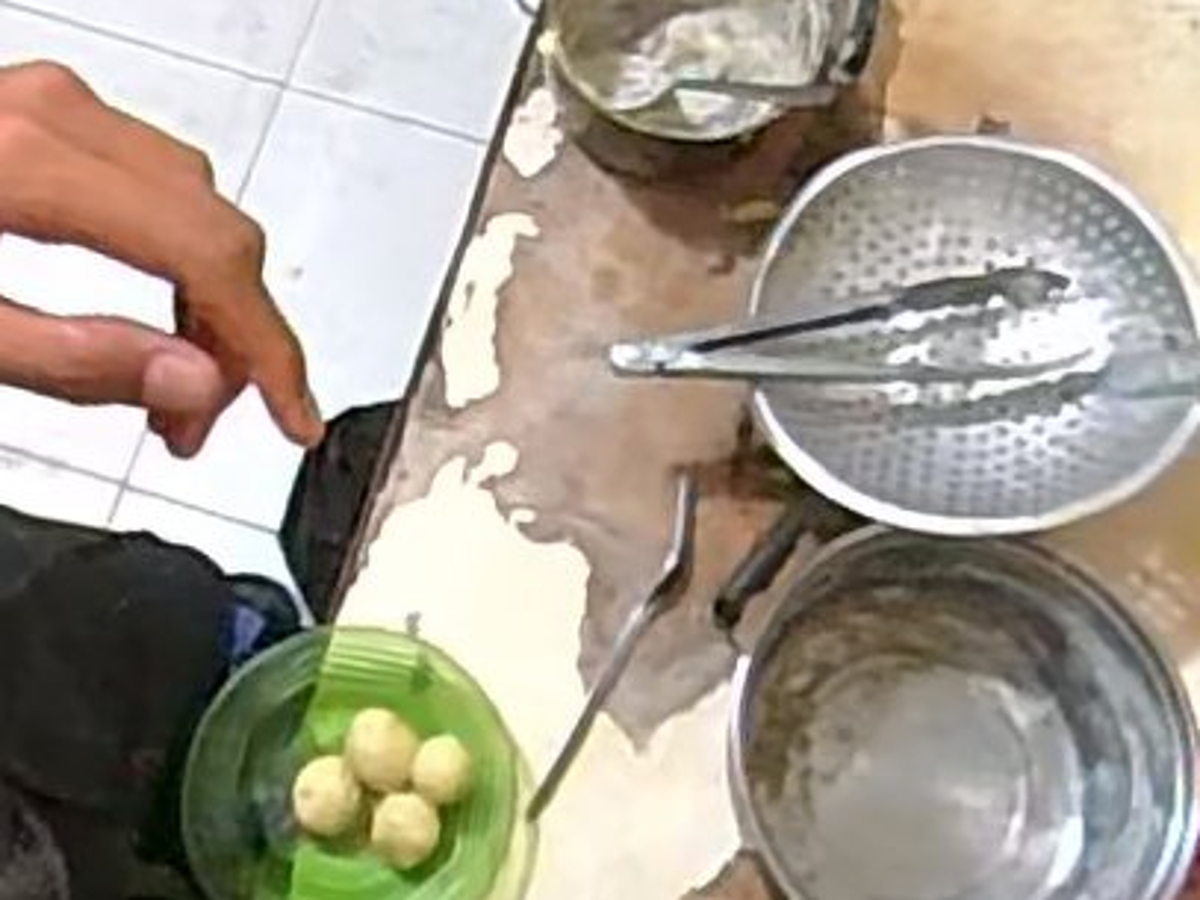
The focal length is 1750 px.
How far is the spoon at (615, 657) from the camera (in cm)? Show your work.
Edge pixels: (702, 482), (539, 828)
Actual span across the line of sight ≈ 18.8 cm
Span in pixels = √((702 − 539)² + (828 − 482)²) = 382 px
Distance = focal length × actual span / span in pixels = 1750 × 18.8 / 382 = 86.1 cm
